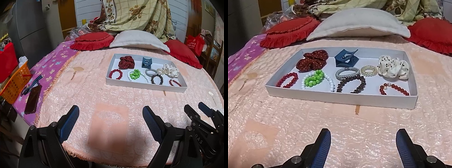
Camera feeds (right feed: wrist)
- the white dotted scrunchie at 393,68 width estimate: 76 mm
